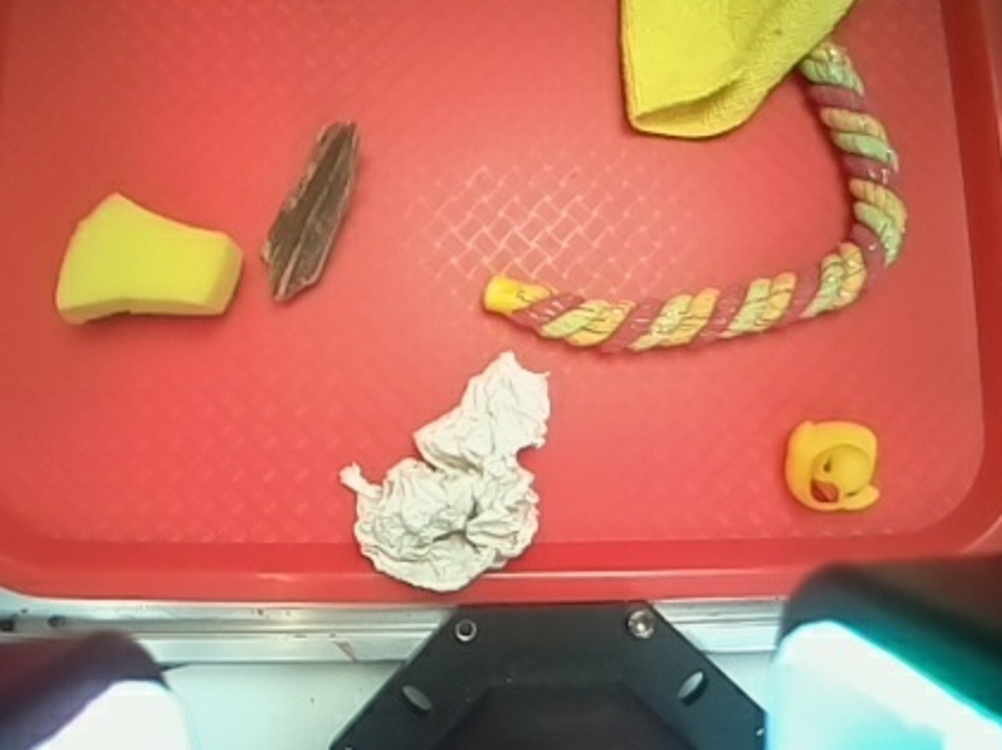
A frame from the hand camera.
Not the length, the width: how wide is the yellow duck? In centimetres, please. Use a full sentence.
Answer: Measured across, the yellow duck comes to 2.9 centimetres.
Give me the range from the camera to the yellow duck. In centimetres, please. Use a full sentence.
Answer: The depth at the yellow duck is 26.9 centimetres.
